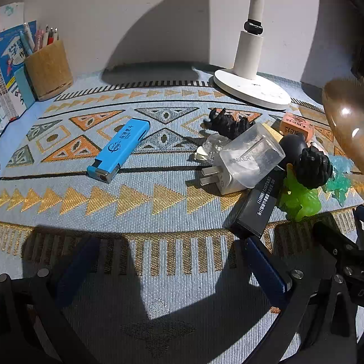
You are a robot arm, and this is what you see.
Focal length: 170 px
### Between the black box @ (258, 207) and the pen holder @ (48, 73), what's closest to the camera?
black box

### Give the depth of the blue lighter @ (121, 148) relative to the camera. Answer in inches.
5.7

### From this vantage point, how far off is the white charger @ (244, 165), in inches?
4.8

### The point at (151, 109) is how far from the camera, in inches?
8.2

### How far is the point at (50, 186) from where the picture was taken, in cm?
12.9

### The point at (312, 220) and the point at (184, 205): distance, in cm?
12.5

